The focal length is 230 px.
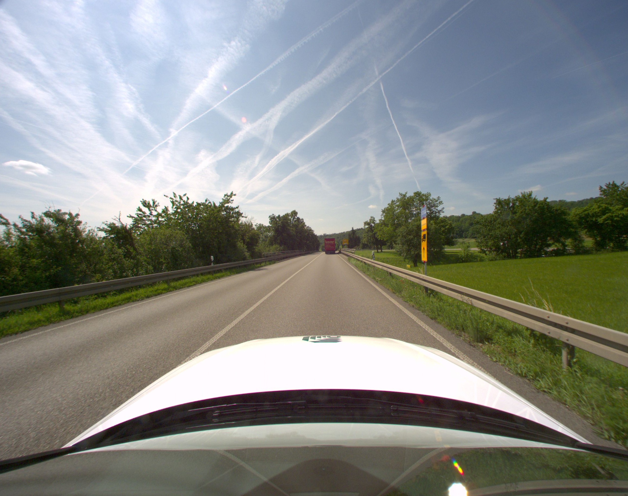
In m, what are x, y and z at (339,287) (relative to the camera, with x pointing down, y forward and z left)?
(1.55, 8.92, -0.79)

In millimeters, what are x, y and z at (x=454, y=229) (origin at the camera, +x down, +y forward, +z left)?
(-5489, 75498, -43756)

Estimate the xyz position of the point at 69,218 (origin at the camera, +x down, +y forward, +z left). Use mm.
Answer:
(-1176, 9774, 10371)

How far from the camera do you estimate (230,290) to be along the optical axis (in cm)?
901

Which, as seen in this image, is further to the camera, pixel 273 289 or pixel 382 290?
pixel 273 289

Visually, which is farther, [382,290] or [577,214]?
[577,214]

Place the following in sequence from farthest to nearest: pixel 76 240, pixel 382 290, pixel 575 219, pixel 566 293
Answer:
pixel 575 219
pixel 566 293
pixel 76 240
pixel 382 290

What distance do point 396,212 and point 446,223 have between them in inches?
973

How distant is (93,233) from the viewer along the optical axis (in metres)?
10.7

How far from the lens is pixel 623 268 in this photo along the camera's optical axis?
18.2 meters

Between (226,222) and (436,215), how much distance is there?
57.3 m

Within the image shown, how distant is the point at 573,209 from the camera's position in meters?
36.3

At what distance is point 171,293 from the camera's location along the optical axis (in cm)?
900

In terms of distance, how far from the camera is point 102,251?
10.4 m

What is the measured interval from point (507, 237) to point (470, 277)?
20.7 meters

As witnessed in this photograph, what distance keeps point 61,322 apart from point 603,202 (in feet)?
192

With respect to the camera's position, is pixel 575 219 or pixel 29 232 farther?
pixel 575 219

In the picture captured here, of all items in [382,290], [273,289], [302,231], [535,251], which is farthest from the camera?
[302,231]

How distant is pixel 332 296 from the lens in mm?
7365

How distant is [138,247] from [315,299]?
508 inches

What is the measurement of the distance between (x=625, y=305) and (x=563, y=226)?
32.1 metres

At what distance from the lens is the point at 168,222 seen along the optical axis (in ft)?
70.4

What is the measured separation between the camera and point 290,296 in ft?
24.7
